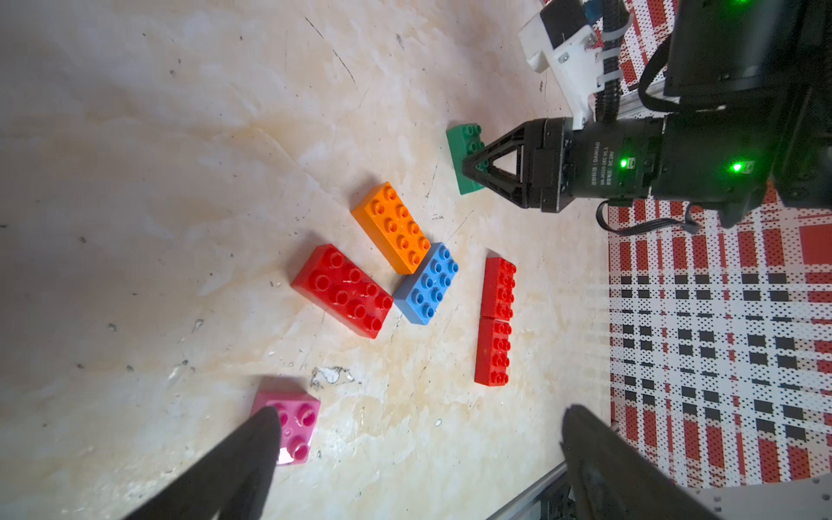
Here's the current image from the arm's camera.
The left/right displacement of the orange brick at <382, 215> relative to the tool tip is 1.0 inches to the left.
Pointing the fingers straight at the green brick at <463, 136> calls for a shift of 1.8 inches to the right and 2.2 inches up.
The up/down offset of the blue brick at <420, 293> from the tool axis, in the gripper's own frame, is 1.6 inches down.
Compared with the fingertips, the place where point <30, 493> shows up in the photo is lower.
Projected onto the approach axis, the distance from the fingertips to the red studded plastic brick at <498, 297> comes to 7.9 inches.
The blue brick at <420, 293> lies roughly 5.4 inches from the fingertips.
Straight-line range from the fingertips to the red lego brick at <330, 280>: 4.4 inches.
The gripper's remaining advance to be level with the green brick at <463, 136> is 9.8 inches.
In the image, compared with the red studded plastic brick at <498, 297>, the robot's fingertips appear lower.
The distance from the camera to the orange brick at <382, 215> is 8.4 inches.
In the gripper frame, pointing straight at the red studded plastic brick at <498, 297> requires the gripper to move down.
